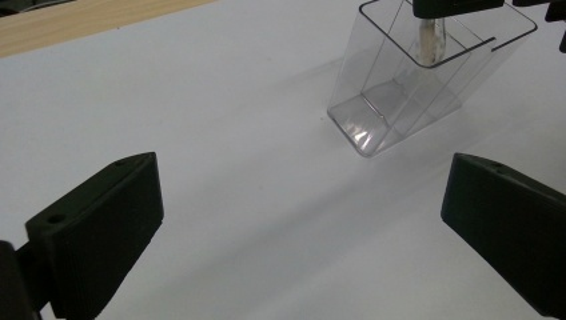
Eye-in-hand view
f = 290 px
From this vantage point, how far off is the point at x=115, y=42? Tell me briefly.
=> Roughly 28.7 cm.
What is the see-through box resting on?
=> The see-through box is resting on a white tabletop.
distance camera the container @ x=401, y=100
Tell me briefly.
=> Estimated at 18.3 cm.
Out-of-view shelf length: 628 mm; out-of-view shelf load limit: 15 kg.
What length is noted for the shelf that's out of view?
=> 628 mm
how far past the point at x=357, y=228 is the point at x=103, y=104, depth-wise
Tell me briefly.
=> Roughly 3.7 cm.
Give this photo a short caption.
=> Open gripper near a clear plastic container
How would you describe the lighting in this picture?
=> The lighting is rather dim, with soft shadows across the white surface.
